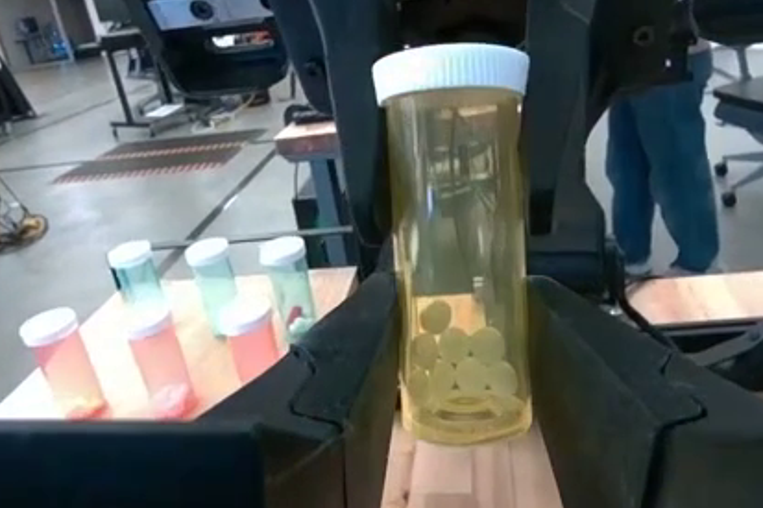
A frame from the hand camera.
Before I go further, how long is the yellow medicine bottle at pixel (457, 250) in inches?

2.6

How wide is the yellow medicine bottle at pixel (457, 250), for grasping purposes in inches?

0.9

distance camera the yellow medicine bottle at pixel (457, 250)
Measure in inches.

3.9

